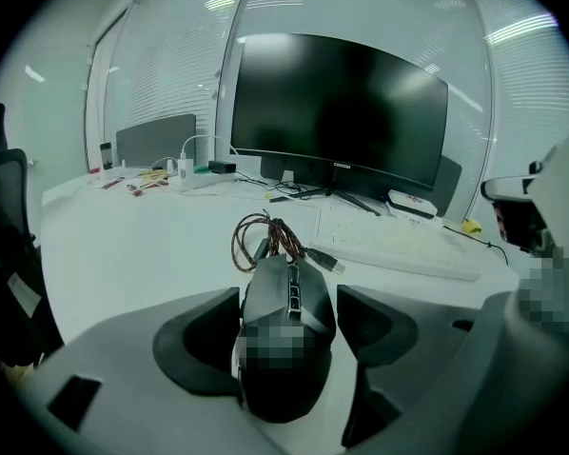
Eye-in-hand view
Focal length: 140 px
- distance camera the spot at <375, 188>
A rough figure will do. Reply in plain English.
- The estimated depth of the spot at <375, 188> from the camera is 440 mm.
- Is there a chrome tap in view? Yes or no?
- no
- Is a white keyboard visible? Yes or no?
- yes
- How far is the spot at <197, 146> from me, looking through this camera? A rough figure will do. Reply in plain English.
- From the lens, the spot at <197, 146> is about 531 mm away.
